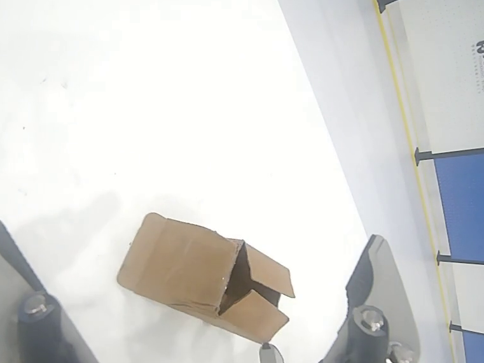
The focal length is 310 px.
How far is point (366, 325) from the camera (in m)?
0.08
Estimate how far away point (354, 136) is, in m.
2.14
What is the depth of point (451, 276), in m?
3.65
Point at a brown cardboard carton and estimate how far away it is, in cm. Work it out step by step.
Position in the image: (217, 279)
Opposite edges: (195, 316), (226, 238)
Apparent size = sqrt((226 - 195)^2 + (316 - 238)^2) = 84 px
Physical size ≈ 7.3 cm
Distance from the camera = focal length * physical size / apparent size = 310 * 7.3 / 84 = 26.9 cm
